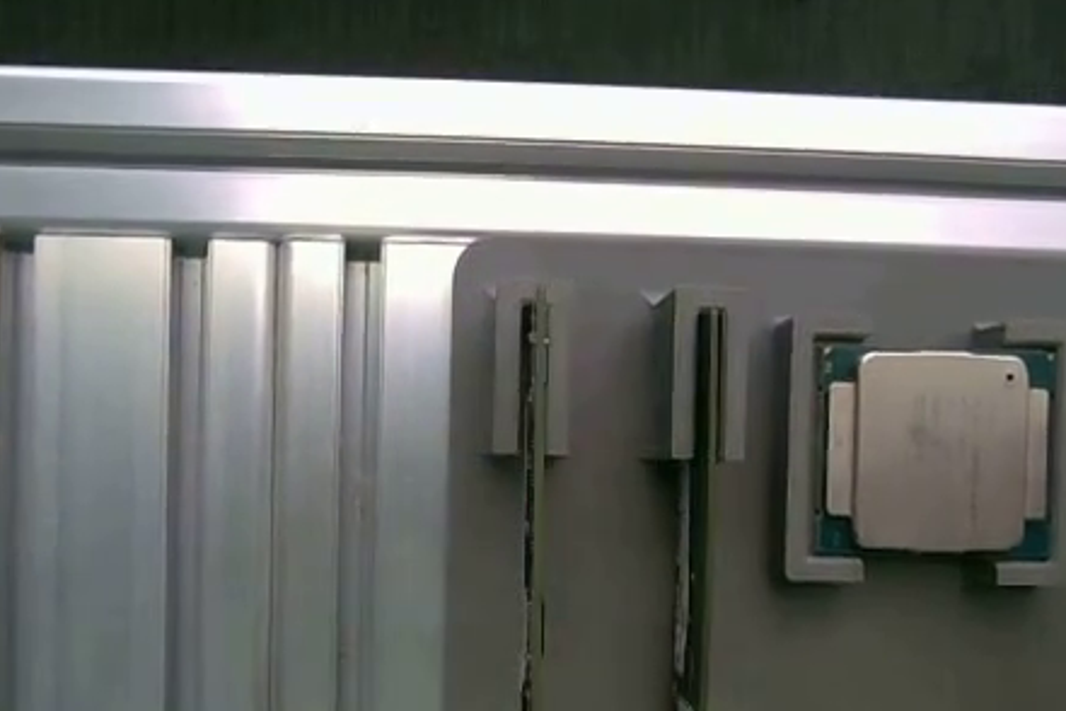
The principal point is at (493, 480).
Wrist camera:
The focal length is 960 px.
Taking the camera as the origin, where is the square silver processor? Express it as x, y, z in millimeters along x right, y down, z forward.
(97, 2, 204)
